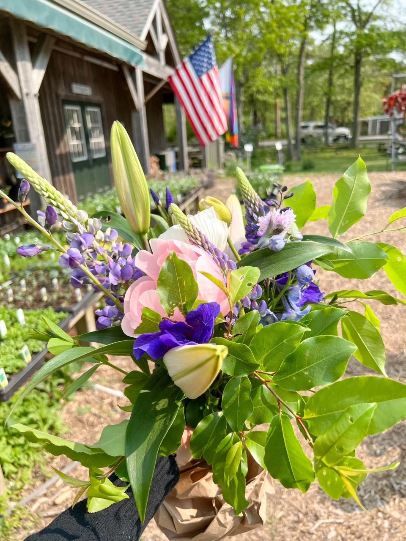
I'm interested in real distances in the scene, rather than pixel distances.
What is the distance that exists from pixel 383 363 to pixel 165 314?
48 centimetres

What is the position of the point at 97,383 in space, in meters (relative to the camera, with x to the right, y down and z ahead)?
(-0.89, 0.96, 3.58)

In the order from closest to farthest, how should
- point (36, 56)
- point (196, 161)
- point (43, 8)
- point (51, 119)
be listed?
point (43, 8)
point (36, 56)
point (51, 119)
point (196, 161)

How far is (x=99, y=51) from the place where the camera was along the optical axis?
718cm

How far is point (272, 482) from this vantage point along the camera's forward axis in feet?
3.07

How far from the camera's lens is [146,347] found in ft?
1.81

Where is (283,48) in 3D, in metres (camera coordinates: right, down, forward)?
(2.90, -8.00, 15.29)

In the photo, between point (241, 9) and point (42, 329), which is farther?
point (241, 9)

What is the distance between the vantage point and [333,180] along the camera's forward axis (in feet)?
39.9

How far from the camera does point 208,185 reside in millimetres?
11336

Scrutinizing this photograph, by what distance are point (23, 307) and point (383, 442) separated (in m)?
3.02

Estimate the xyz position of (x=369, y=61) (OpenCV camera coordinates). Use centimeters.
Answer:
(1085, -1360, 2767)

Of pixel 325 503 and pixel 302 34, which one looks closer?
pixel 325 503

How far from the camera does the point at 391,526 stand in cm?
239

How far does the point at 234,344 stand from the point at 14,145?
485 cm

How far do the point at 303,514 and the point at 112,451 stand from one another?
235 centimetres

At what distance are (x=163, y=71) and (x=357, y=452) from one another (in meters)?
9.27

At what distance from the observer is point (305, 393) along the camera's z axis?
324cm

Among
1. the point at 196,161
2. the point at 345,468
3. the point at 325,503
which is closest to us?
the point at 345,468

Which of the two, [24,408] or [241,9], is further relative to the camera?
[241,9]

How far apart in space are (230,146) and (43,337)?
20382 millimetres

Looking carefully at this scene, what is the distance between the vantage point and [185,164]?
1155 cm

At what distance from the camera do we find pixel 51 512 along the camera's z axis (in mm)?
2471
